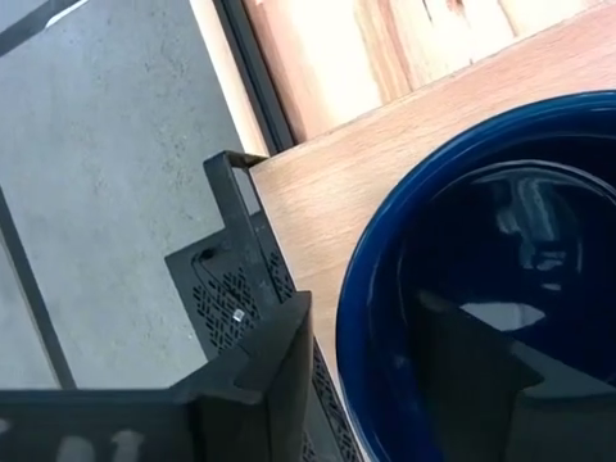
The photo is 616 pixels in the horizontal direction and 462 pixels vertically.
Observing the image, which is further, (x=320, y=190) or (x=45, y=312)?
(x=45, y=312)

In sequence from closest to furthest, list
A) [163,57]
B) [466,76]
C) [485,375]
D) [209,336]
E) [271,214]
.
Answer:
[485,375], [466,76], [271,214], [209,336], [163,57]

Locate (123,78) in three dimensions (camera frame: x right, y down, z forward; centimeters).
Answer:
(-59.0, -48.8, 134.9)

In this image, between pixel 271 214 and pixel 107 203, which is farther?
pixel 107 203

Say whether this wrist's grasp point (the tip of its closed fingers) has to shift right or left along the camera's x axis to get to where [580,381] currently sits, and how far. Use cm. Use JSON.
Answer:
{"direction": "right", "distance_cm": 2.6}

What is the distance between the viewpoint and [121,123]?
1371 millimetres

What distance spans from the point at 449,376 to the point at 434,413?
0.014m

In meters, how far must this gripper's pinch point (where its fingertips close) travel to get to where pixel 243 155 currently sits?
0.095

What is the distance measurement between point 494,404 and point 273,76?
321 mm

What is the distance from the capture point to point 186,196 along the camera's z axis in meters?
1.325

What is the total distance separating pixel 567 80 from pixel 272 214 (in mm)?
128

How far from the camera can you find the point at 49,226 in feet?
4.959

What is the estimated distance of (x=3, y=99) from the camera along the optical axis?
1521 millimetres

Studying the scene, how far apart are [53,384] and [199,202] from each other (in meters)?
0.959

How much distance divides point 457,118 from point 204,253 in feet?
1.820

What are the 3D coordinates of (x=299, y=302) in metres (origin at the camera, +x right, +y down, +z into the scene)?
(-0.002, 0.016, 0.097)

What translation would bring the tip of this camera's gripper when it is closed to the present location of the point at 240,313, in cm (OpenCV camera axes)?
(-11.7, 10.8, 53.6)

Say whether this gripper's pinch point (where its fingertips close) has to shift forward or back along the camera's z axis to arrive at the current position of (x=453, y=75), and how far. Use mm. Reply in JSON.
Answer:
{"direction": "forward", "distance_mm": 55}

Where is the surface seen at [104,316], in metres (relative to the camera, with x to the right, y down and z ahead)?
(-0.713, 0.300, 1.471)

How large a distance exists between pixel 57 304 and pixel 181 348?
534 mm

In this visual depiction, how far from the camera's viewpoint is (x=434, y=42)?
30.0cm

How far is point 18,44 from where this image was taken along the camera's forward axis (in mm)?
1472

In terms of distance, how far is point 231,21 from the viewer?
330 millimetres

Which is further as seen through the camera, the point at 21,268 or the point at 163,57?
the point at 21,268

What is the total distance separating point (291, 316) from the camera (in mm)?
87

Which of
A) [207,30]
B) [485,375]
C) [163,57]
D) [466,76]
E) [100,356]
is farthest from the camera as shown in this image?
[100,356]

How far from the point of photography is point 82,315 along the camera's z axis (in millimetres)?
1501
